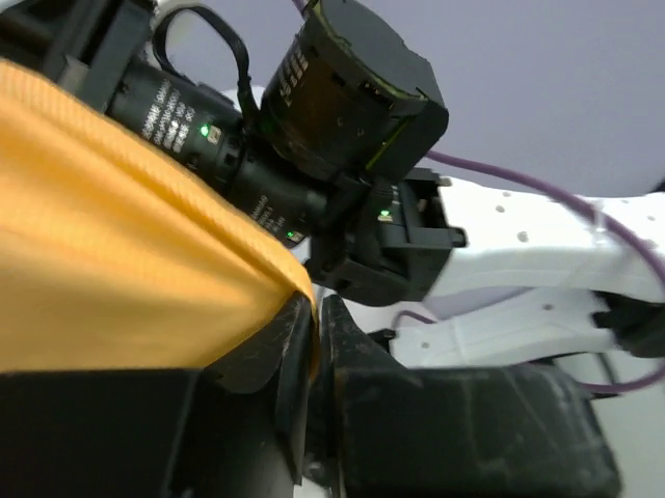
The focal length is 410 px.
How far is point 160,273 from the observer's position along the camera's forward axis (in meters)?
0.127

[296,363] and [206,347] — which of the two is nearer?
[296,363]

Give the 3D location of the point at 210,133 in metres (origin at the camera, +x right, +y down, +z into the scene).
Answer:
(-0.053, -0.051, 0.172)

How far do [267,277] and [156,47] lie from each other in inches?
4.76

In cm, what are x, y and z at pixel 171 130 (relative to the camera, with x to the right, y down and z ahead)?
(-6.7, -5.0, 16.5)

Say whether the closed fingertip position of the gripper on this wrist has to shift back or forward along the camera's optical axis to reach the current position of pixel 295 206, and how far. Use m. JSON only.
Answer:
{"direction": "forward", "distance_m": 0.039}

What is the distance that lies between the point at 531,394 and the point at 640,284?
299 mm

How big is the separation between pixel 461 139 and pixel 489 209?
0.366 meters

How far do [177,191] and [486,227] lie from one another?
173mm

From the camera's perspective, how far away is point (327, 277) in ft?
0.691

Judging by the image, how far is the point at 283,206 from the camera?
18.8cm

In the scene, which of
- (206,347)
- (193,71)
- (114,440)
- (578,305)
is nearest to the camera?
(114,440)

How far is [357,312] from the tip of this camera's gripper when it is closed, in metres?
0.469

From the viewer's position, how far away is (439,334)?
0.421m

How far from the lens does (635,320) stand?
307mm

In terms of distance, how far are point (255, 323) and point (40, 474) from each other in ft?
0.357

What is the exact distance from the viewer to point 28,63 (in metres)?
0.155

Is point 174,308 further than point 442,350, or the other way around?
point 442,350

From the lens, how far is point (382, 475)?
0.100 ft

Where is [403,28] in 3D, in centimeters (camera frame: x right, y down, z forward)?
(8.3, -27.6, 49.6)

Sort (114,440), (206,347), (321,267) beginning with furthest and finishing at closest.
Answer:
1. (321,267)
2. (206,347)
3. (114,440)

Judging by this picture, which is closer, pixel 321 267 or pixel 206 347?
pixel 206 347

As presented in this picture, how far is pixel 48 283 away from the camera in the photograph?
0.115 metres

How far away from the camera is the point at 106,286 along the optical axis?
0.121m

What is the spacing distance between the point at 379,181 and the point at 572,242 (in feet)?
0.446

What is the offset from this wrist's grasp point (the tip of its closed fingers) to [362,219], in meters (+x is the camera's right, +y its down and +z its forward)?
(0.019, -0.033, 0.048)

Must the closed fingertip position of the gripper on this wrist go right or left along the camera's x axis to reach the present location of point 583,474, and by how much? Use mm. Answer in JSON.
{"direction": "right", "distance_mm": 24}
